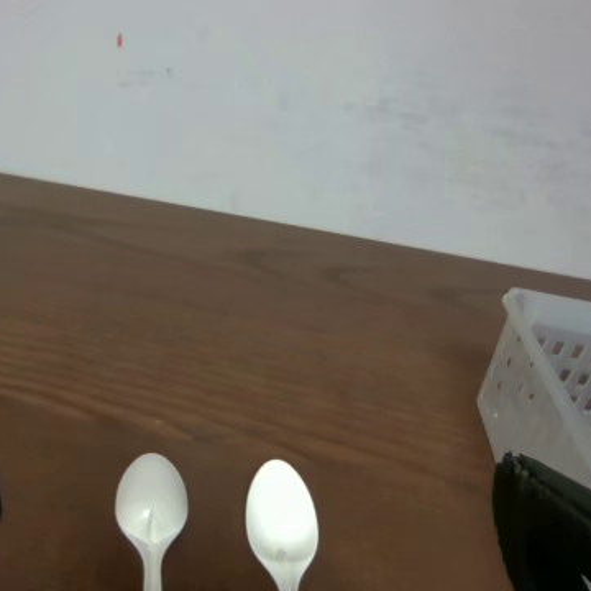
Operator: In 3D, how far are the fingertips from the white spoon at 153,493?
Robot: About 20.2 cm
